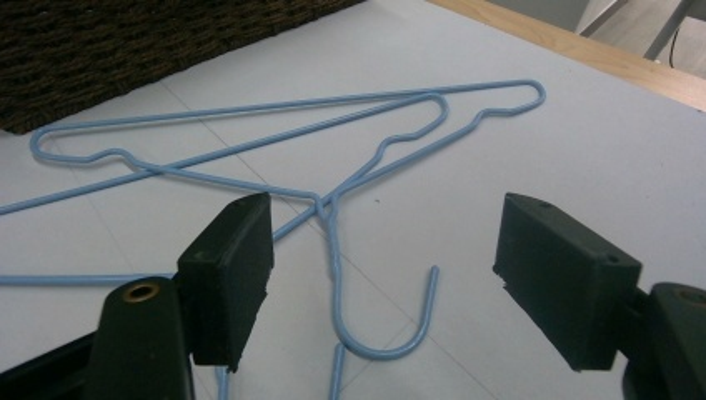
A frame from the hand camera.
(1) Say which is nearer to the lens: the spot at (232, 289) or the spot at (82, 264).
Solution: the spot at (232, 289)
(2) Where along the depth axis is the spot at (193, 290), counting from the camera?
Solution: 3 inches
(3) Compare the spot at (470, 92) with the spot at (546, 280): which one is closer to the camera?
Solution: the spot at (546, 280)
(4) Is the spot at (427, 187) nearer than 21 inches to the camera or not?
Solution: yes
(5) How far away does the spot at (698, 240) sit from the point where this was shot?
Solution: 8 inches
